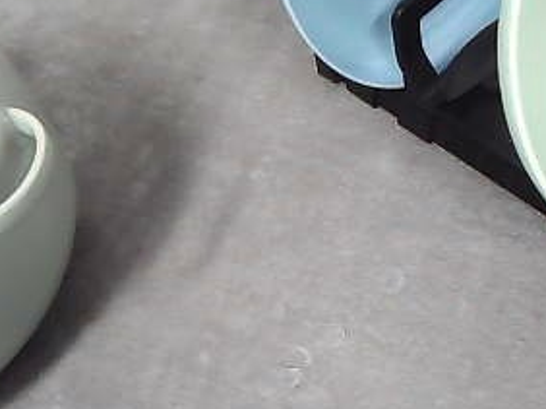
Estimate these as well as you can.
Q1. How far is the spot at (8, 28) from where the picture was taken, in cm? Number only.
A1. 63.6

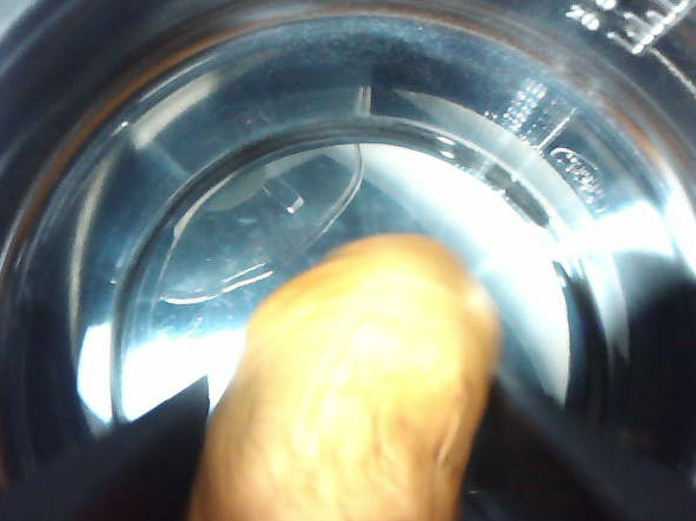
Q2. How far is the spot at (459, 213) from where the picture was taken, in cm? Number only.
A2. 15.1

